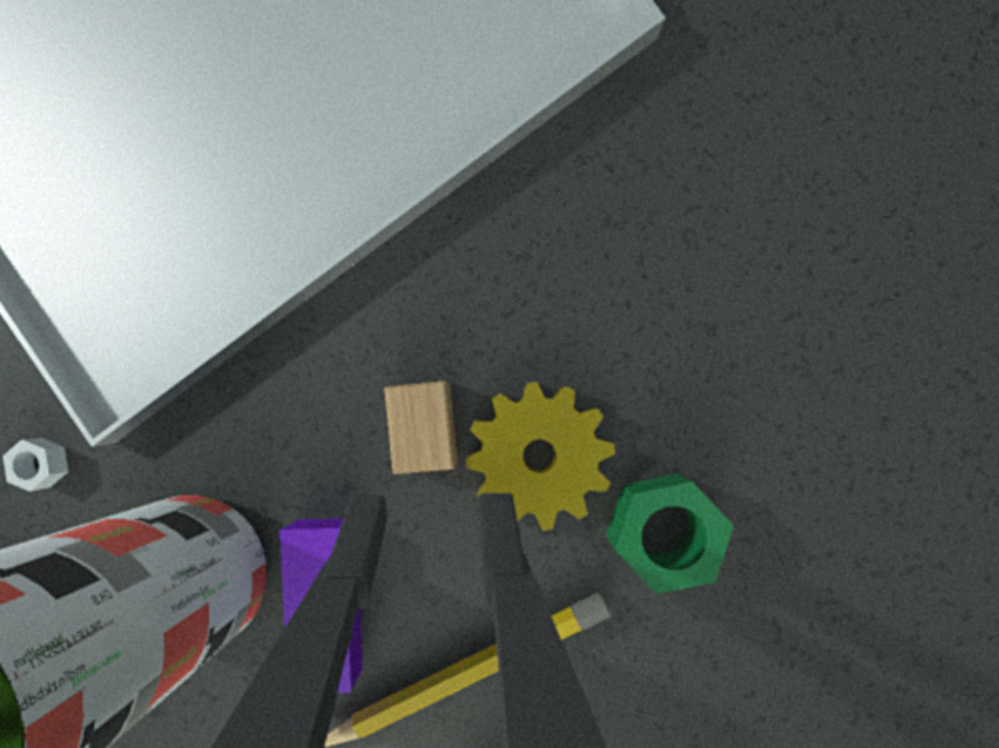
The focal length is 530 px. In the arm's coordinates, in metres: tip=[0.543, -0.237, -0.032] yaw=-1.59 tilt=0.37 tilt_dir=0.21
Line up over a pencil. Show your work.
Pencil: pixel (459, 675)
Going straight down, the gripper lands at: (454, 476)
Gap right in the image ~ 0.002 m
Gap up in the image ~ -0.080 m
Image right, in the arm's axes = (cos(yaw), sin(yaw)) = (cos(-1.59), sin(-1.59)) = (-0.019, -1.000)
Image up, in the arm's axes = (-sin(yaw), cos(yaw)) = (1.000, -0.019)
Move = gap right * image right + gap up * image up = 0.002 * (-0.019, -1.000) + (-0.080) * (1.000, -0.019) = (-0.080, 0.000) m
New position = tip + move = (0.543, -0.237) + (-0.080, 0.000) = (0.463, -0.237) m
Length of the move = sqrt((-0.080)**2 + 0.000**2) = 0.080 m
Lined up to begin with (within 0.02 m)? 0.080 >= 0.02, so no
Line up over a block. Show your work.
Block: pixel (421, 428)
Going straight down, the gripper lands at: (454, 476)
Gap right in the image ~ -0.011 m
Gap up in the image ~ 0.022 m
Image right, in the arm's axes = (cos(yaw), sin(yaw)) = (cos(-1.59), sin(-1.59)) = (-0.019, -1.000)
Image up, in the arm's axes = (-sin(yaw), cos(yaw)) = (1.000, -0.019)
Move = gap right * image right + gap up * image up = -0.011 * (-0.019, -1.000) + 0.022 * (1.000, -0.019) = (0.022, 0.011) m
New position = tip + move = (0.543, -0.237) + (0.022, 0.011) = (0.565, -0.226) m
Length of the move = sqrt(0.022**2 + 0.011**2) = 0.025 m
Lined up to begin with (within 0.02 m)? 0.025 >= 0.02, so no
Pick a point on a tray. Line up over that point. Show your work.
Tray: pixel (225, 158)
Going straight down, the gripper lands at: (454, 476)
Gap right in the image ~ -0.096 m
Gap up in the image ~ 0.137 m
Image right, in the arm's axes = (cos(yaw), sin(yaw)) = (cos(-1.59), sin(-1.59)) = (-0.019, -1.000)
Image up, in the arm's axes = (-sin(yaw), cos(yaw)) = (1.000, -0.019)
Move = gap right * image right + gap up * image up = -0.096 * (-0.019, -1.000) + 0.137 * (1.000, -0.019) = (0.139, 0.093) m
New position = tip + move = (0.543, -0.237) + (0.139, 0.093) = (0.682, -0.144) m
Length of the move = sqrt(0.139**2 + 0.093**2) = 0.167 m
Lined up to begin with (within 0.02 m)? 0.167 >= 0.02, so no
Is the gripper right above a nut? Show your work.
Nut: pixel (695, 547)
Going straight down, the gripper lands at: (454, 476)
Gap right in the image ~ 0.096 m
Gap up in the image ~ -0.027 m
Image right, in the arm's axes = (cos(yaw), sin(yaw)) = (cos(-1.59), sin(-1.59)) = (-0.019, -1.000)
Image up, in the arm's axes = (-sin(yaw), cos(yaw)) = (1.000, -0.019)
Move = gap right * image right + gap up * image up = 0.096 * (-0.019, -1.000) + (-0.027) * (1.000, -0.019) = (-0.029, -0.095) m
New position = tip + move = (0.543, -0.237) + (-0.029, -0.095) = (0.514, -0.332) m
Length of the move = sqrt((-0.029)**2 + (-0.095)**2) = 0.099 m
Lined up (within 0.02 m)? 0.099 >= 0.02, so no
